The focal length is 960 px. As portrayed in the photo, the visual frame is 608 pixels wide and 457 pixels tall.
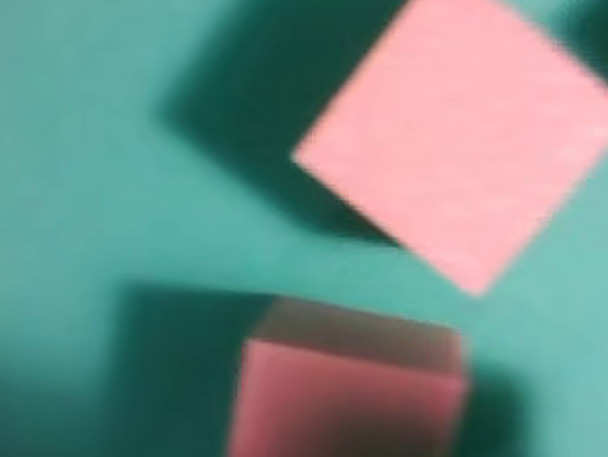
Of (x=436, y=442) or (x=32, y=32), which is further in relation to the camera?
(x=32, y=32)

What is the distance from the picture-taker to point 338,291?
155mm

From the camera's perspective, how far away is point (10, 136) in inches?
6.18

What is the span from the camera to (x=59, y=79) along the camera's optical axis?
155 millimetres

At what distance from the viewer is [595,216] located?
0.488 feet

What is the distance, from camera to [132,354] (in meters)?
0.161

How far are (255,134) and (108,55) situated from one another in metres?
0.025

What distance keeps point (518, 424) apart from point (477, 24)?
0.232ft

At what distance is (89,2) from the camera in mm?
153

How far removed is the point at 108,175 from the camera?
15.6 cm

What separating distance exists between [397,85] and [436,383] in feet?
0.127

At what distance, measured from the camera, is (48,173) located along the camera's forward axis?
0.516 feet

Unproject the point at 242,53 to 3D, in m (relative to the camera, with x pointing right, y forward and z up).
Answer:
(-0.009, 0.151, 0.027)

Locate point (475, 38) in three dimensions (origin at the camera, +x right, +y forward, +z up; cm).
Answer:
(2.1, 11.7, 2.3)

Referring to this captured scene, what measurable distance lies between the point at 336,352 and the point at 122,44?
60 mm

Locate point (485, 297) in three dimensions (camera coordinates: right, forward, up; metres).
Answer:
(0.029, 0.153, -0.011)

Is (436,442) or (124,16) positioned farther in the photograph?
(124,16)

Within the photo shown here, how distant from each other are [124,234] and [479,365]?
0.061 meters

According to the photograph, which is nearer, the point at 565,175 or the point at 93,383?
the point at 565,175

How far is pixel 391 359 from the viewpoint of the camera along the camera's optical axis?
12.9 centimetres

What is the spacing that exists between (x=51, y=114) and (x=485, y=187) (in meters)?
0.072
